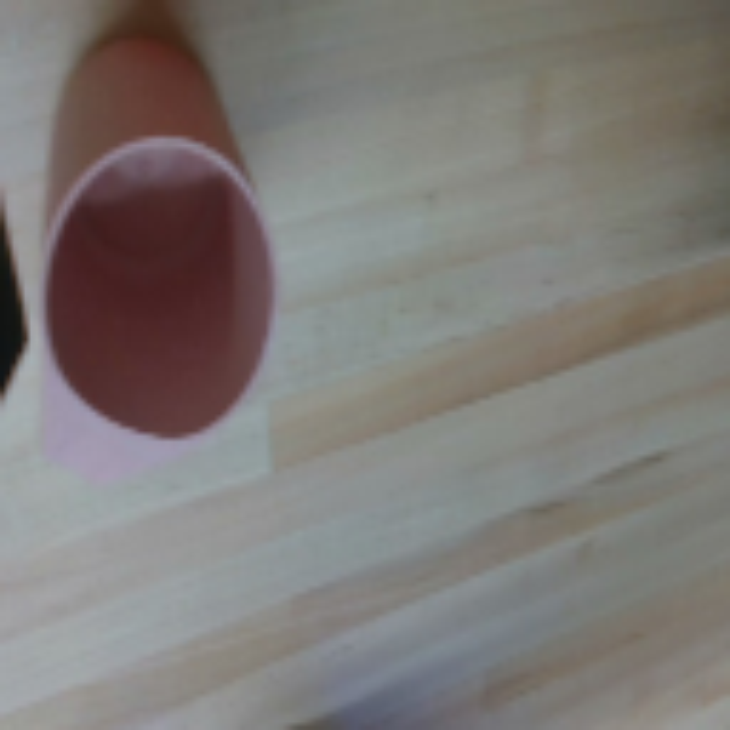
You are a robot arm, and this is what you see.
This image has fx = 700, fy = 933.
- farther from camera (the spot at 567,692 vs the spot at 453,527): The spot at 567,692
- the spot at 345,139 z-depth: 12 inches
- the spot at 384,601 distance from viewpoint: 17 inches
- d(the spot at 322,635, the spot at 487,54): 10 inches
